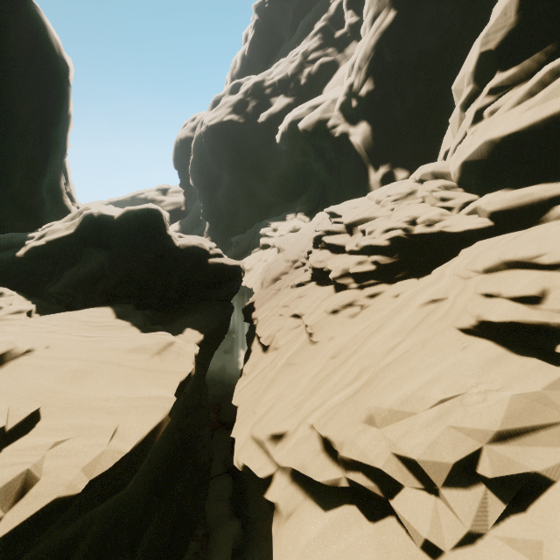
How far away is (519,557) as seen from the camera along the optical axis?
336 centimetres

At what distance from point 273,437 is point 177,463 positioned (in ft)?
17.3

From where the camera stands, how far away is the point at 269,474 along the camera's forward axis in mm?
6422

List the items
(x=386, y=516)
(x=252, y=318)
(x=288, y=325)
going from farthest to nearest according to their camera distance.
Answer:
(x=252, y=318) > (x=288, y=325) > (x=386, y=516)

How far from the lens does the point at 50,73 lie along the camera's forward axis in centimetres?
2238

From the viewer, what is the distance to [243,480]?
58.4 feet

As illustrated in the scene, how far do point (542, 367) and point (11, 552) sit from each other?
8.70 m

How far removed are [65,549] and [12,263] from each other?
43.1 ft

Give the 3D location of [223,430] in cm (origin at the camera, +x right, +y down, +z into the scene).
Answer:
(-419, 1120, 2078)

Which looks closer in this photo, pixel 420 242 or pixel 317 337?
pixel 317 337

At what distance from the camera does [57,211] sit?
30859mm

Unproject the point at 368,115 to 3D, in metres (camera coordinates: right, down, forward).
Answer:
(8.75, -16.16, 27.58)

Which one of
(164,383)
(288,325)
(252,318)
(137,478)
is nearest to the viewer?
(164,383)

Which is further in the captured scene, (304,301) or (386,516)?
(304,301)

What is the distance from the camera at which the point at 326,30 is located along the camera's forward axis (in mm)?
45750

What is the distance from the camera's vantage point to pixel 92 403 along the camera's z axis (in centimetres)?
589

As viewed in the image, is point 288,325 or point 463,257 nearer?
point 463,257

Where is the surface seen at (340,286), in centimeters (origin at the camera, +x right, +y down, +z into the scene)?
(237, 26, 1093)

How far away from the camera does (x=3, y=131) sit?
20.7 meters

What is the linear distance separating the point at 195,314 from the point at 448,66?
91.7ft

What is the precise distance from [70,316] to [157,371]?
5092 millimetres

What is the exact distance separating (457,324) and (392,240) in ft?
15.8

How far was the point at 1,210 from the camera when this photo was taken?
937 inches
